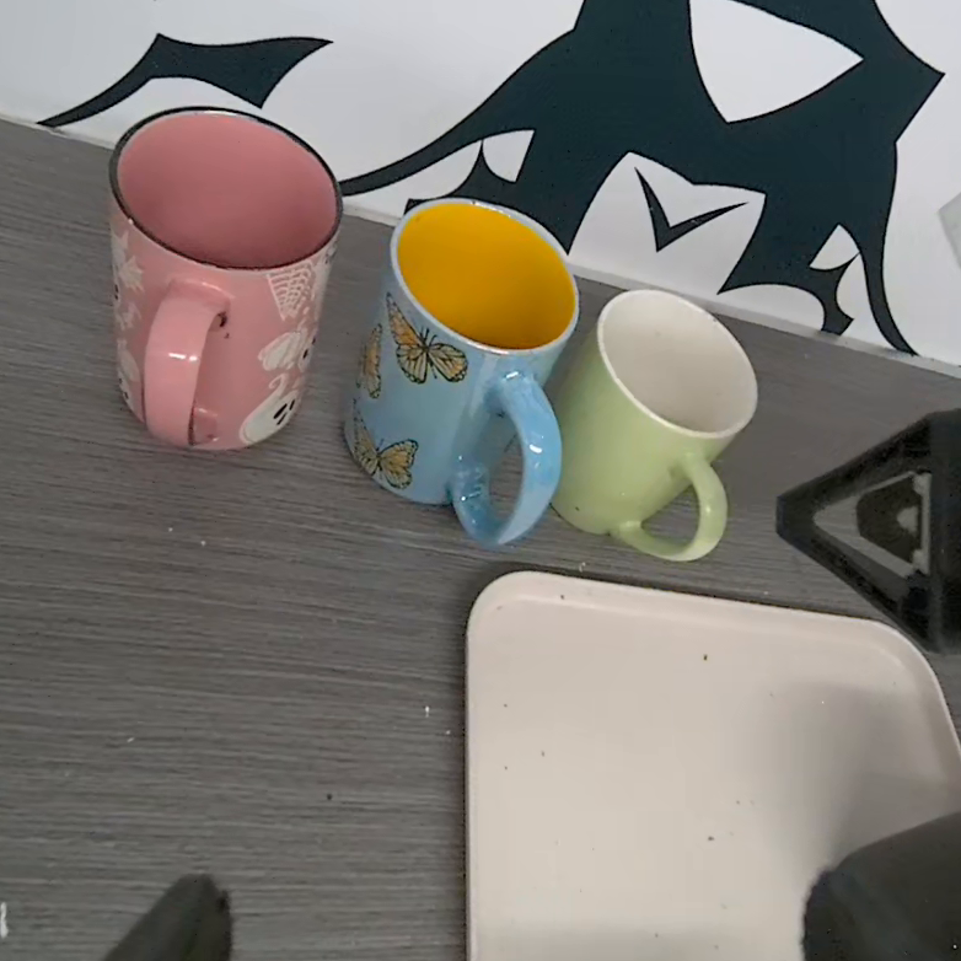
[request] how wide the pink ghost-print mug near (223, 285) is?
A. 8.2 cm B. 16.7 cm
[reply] A
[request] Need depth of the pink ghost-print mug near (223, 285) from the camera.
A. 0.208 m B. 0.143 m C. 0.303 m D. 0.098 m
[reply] C
